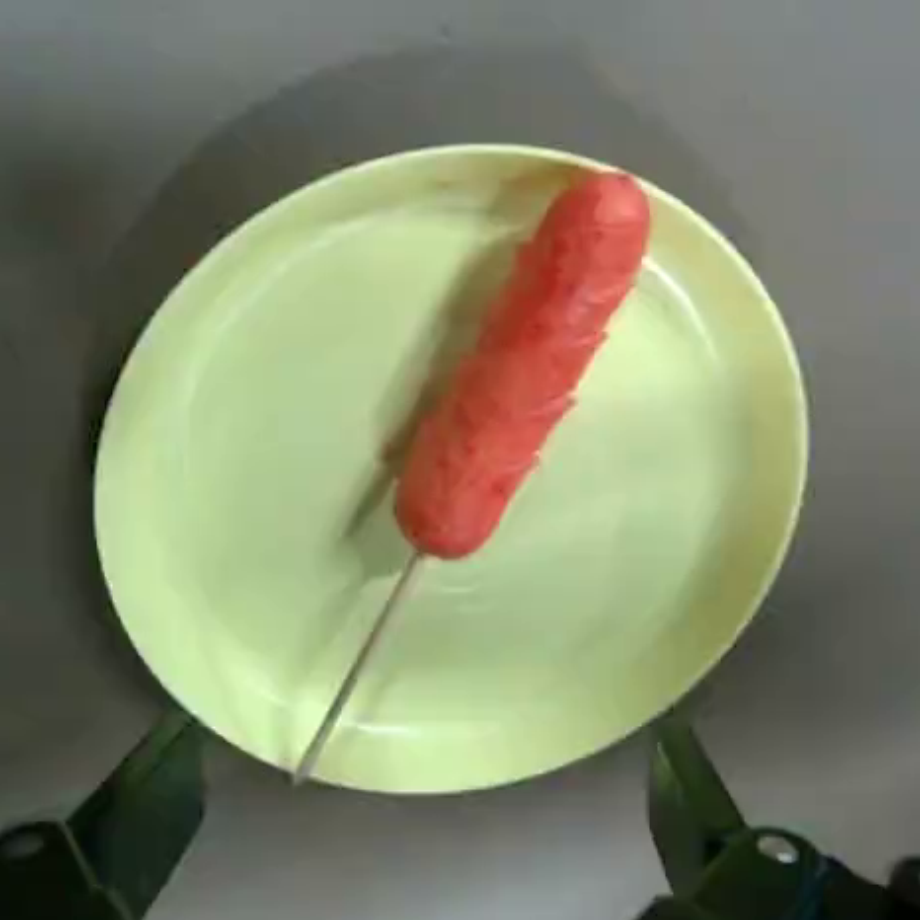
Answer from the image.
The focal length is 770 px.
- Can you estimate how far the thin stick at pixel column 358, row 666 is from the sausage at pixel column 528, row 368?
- 10.2 cm
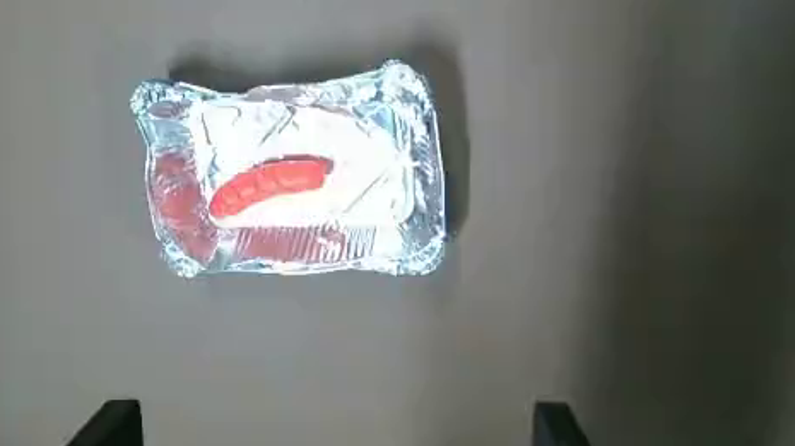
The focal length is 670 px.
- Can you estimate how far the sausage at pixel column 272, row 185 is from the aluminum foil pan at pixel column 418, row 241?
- 12.3 cm
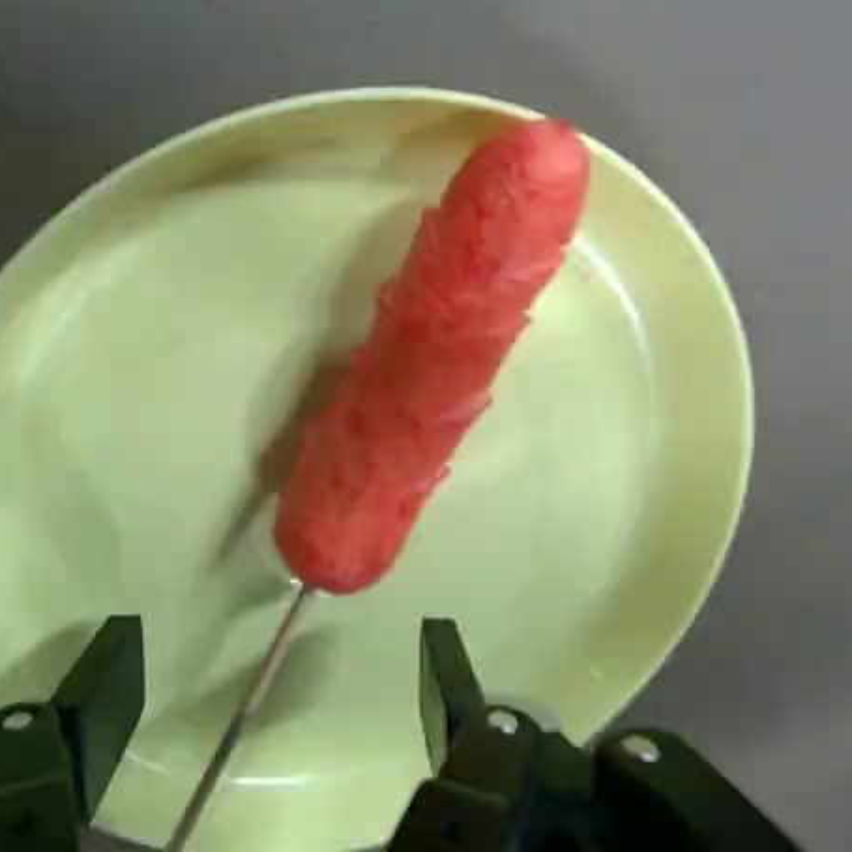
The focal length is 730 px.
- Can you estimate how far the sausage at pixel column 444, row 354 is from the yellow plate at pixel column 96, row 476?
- 7.3 cm
